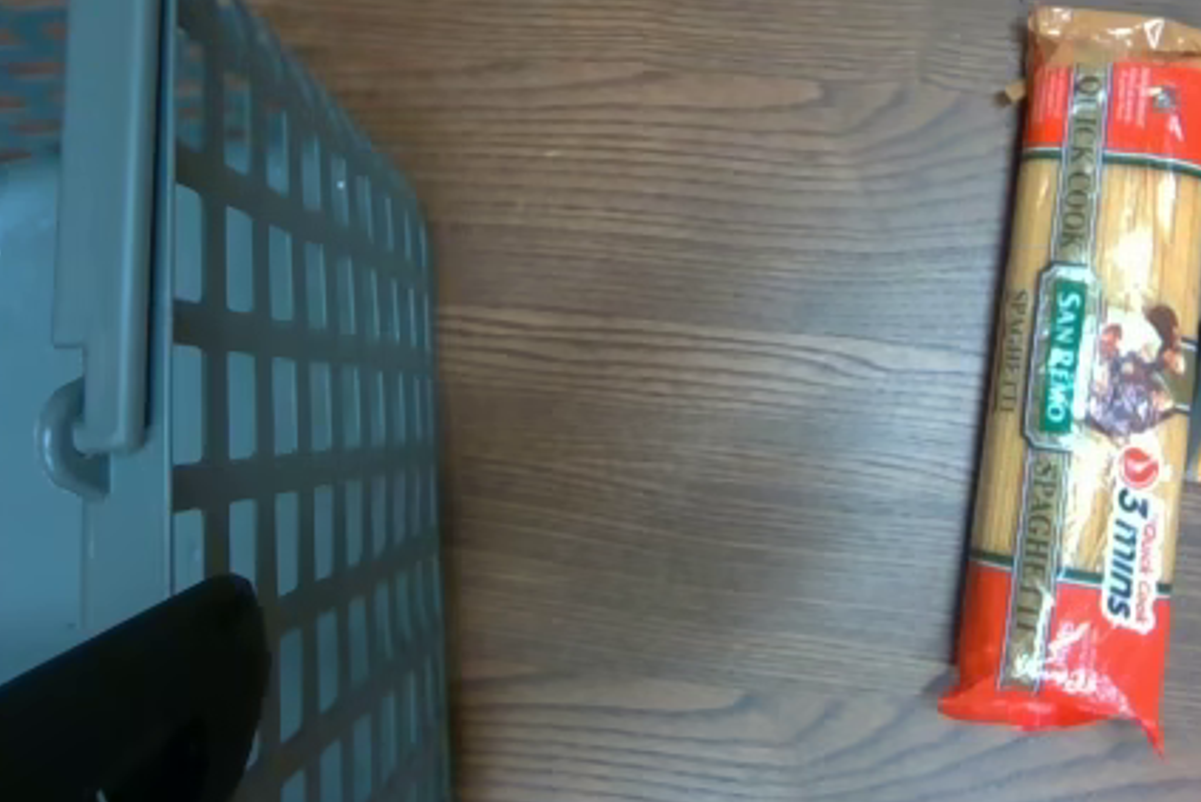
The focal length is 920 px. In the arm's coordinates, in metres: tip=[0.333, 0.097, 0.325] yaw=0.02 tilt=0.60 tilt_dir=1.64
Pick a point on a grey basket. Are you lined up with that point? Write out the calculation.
Grey basket: at (131, 403)
Spot straight below the gripper: (760, 478)
Offset right in the picture: about -0.112 m
Offset up in the picture: about 0.024 m
Picture right, in the arm's axes = (cos(yaw), sin(yaw)) = (cos(0.02), sin(0.02)) = (1.000, 0.020)
Picture up, in the arm's axes = (-sin(yaw), cos(yaw)) = (-0.020, 1.000)
Move = offset right * picture right + offset up * picture up = -0.112 * (1.000, 0.020) + 0.024 * (-0.020, 1.000) = (-0.112, 0.022) m
New position = tip + move = (0.333, 0.097) + (-0.112, 0.022) = (0.221, 0.119) m
Length of the move = sqrt((-0.112)^2 + 0.022^2) = 0.114 m
Lined up (within 0.02 m)? 0.114 >= 0.02, so no
